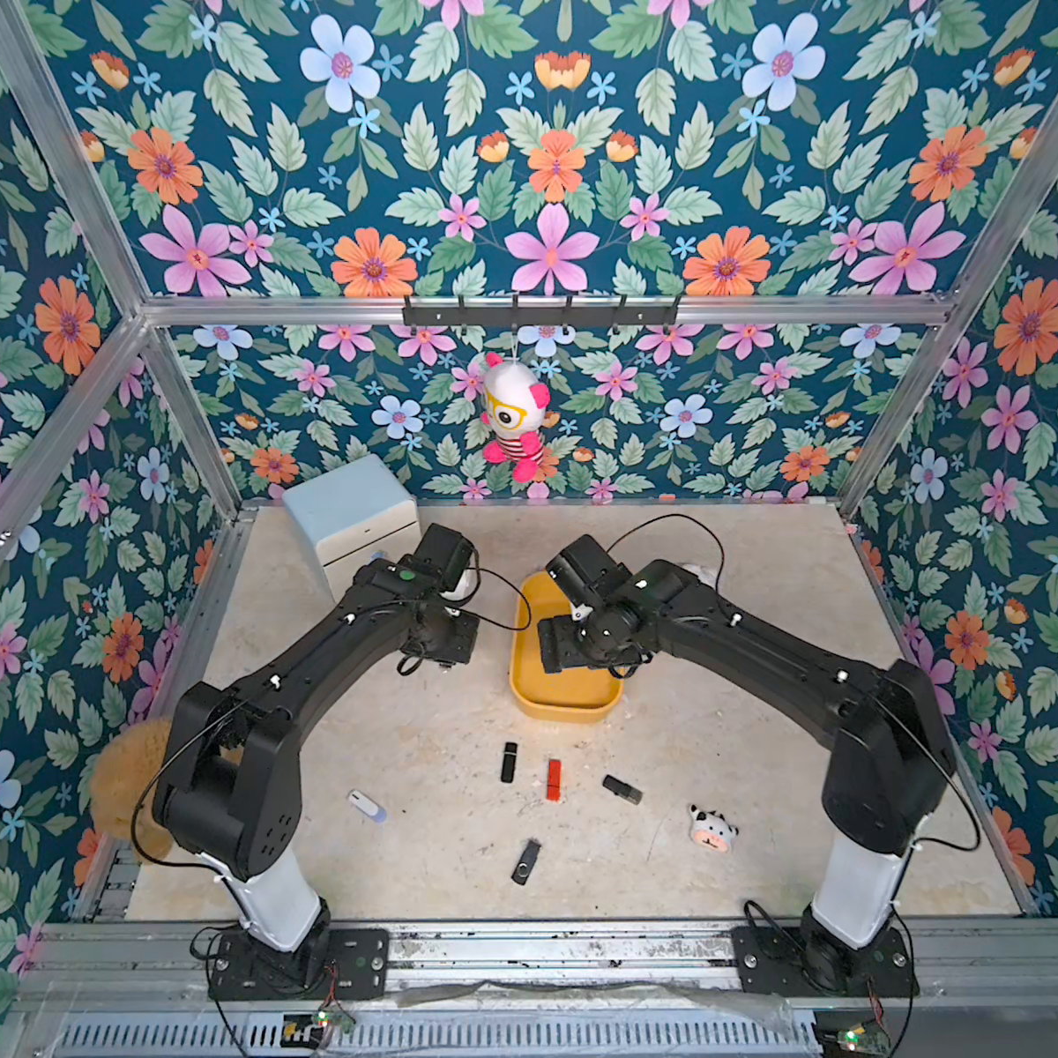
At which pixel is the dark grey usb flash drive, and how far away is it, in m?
(615, 786), 0.886 m
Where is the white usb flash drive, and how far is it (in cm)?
(361, 800), 87.2 cm
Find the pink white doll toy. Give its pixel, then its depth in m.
(517, 406), 0.991 m
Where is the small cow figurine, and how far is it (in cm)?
(713, 831), 82.6 cm
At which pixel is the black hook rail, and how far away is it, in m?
(461, 314), 0.936 m
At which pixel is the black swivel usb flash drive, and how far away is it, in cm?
(523, 870), 81.3 cm
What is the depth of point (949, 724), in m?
0.995
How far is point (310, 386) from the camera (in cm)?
107.2
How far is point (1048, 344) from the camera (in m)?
0.816
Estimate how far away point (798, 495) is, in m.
1.260
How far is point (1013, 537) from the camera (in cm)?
87.8
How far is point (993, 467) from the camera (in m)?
0.902
